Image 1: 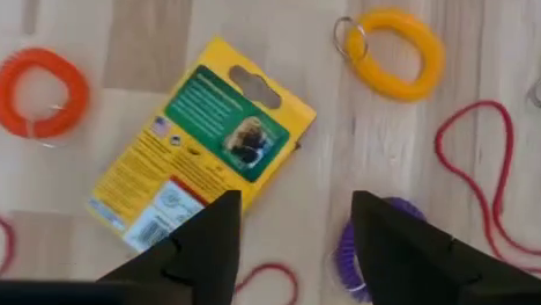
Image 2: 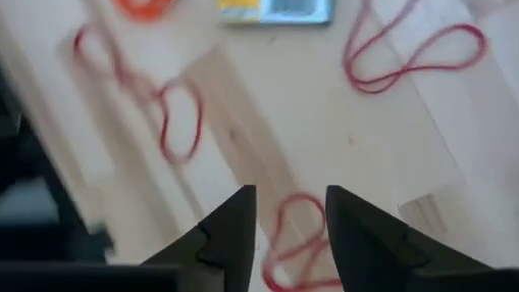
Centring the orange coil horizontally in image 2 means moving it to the right.
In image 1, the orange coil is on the left.
